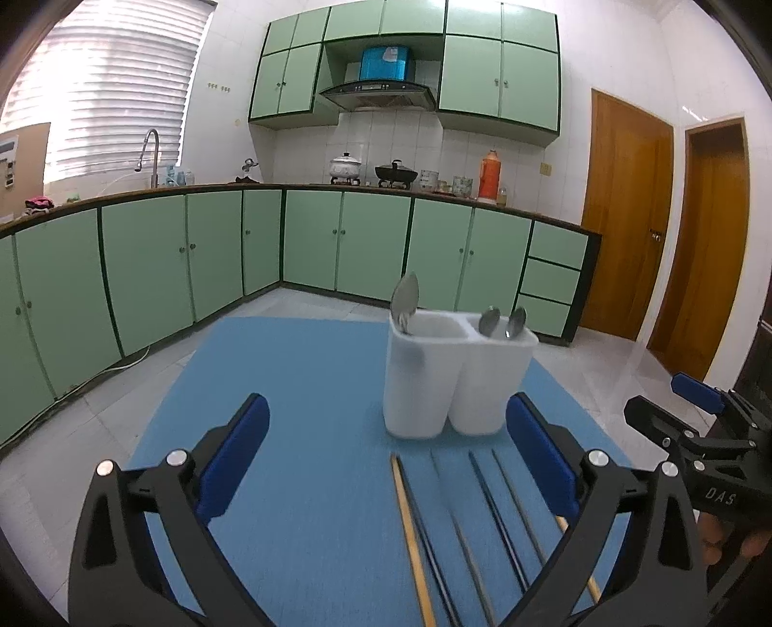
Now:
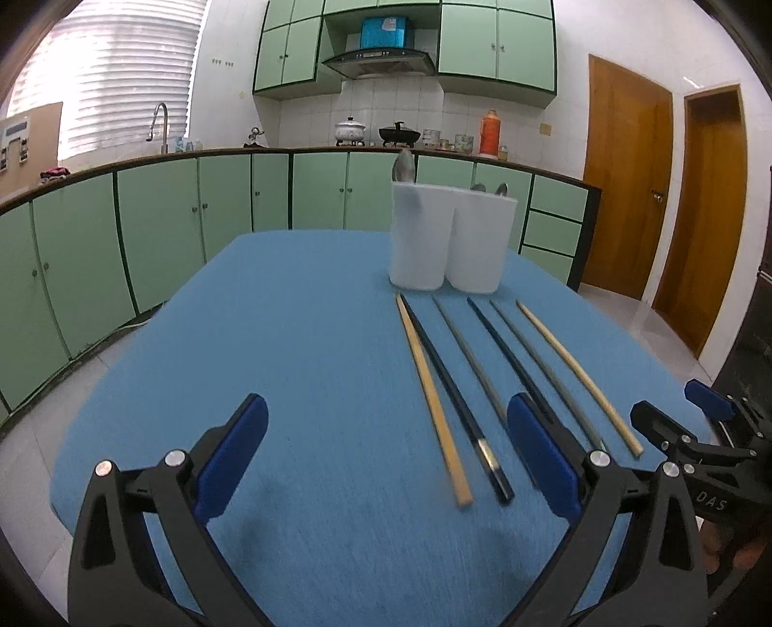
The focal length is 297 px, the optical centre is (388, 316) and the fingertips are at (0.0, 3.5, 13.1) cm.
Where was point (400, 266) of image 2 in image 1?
[397, 414]
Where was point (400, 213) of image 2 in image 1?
[399, 364]
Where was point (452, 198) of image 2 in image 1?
[460, 351]
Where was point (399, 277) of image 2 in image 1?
[395, 424]
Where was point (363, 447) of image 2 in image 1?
out of view
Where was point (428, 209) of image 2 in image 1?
[432, 365]
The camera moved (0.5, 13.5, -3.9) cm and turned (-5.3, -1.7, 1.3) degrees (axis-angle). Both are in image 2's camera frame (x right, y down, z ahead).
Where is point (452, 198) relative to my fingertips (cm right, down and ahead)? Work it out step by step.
In image 1: (460, 351)
Lens distortion: too large to triangulate
Estimated depth ~ 30.3 cm
Right of the camera ~ 7.0 cm
Down from the camera ~ -13.0 cm
From the fingertips = (right, down, depth) - fingertips = (7.0, -13.0, 30.3) - (0.0, 3.5, 13.1) = (7.0, -16.5, 17.2) cm
Between the fingers? no
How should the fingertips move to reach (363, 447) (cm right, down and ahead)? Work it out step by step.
In image 1: out of view, so can't triangulate
Estimated depth ~ 15.2 cm
Right of the camera ~ -1.4 cm
Down from the camera ~ 7.2 cm
From the fingertips = (right, down, depth) - fingertips = (-1.4, 7.2, 15.2) - (0.0, 3.5, 13.1) = (-1.4, 3.7, 2.1) cm
Between the fingers? no
